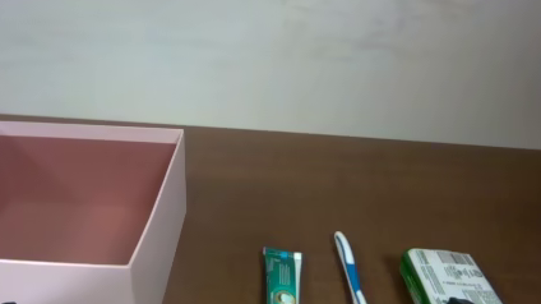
Need the farther of the surface at (419, 290) and the surface at (337, 160) from the camera.

The surface at (337, 160) lies farther out.

Measure the surface at (241, 242) to the surface at (337, 160), straight line.

I get 8.6 inches.

Which of the surface at (496, 70) and the surface at (391, 277) is at the front, depth-wise?

The surface at (391, 277) is the nearer one.

how far away is the surface at (241, 242) from the camera in this shot

Somewhere near 15.4 inches.

What distance is the surface at (531, 180) from the camera at?

The camera is 21.8 inches from the surface at (531, 180).

Check: the surface at (517, 271) nearer than 7.9 inches to camera? Return a boolean.

false

